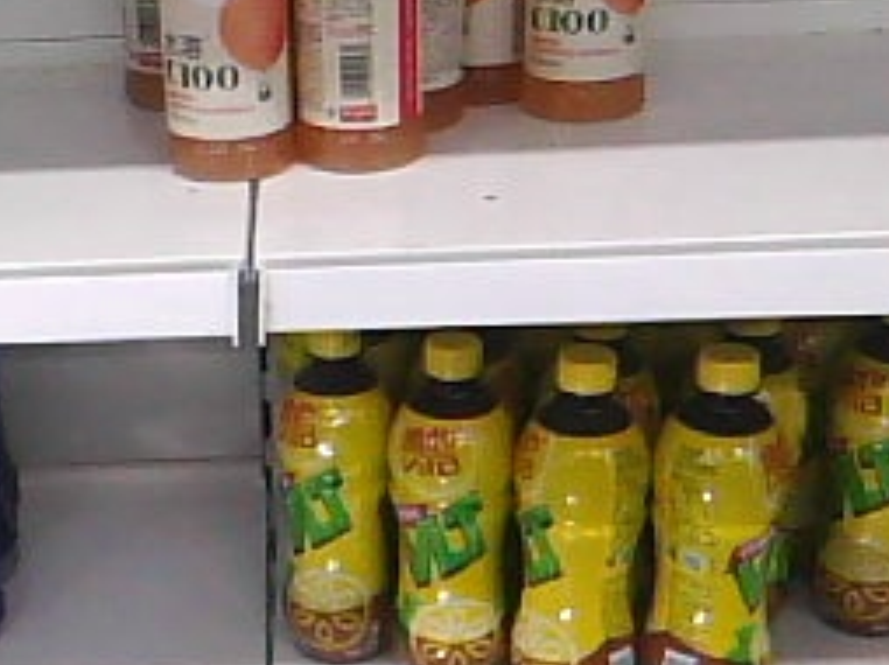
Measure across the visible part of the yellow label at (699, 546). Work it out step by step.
Real size ≈ 5.6 cm
Endpoints: (655, 545), (770, 549)
Apparent size = sqrt((770 - 655)^2 + (549 - 545)^2) = 115 px
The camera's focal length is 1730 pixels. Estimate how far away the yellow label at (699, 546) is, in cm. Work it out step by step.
Distance from the camera = focal length * real size / apparent size = 1730 * 5.6 / 115 = 84.2 cm
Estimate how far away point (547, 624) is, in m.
0.903
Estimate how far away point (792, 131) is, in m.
0.865
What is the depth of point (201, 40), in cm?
82.0
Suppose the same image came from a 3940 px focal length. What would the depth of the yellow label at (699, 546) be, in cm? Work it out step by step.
Distance from the camera = focal length * real size / apparent size = 3940 * 5.6 / 115 = 191.9 cm
